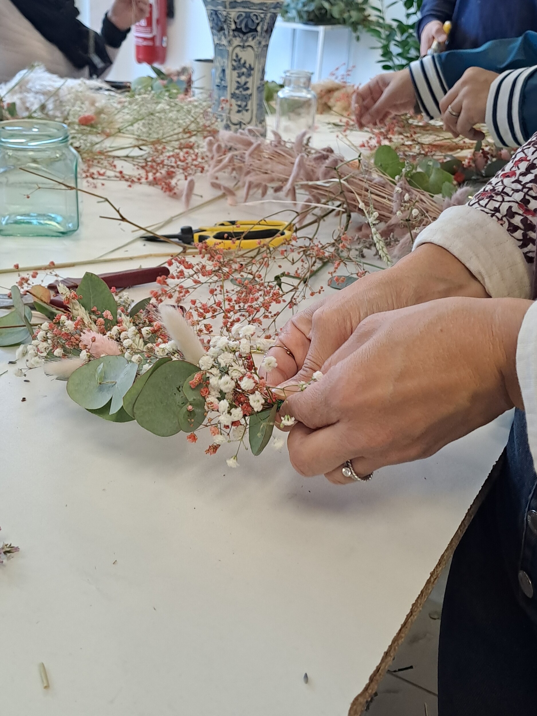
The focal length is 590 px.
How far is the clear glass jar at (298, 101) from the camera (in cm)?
146.5
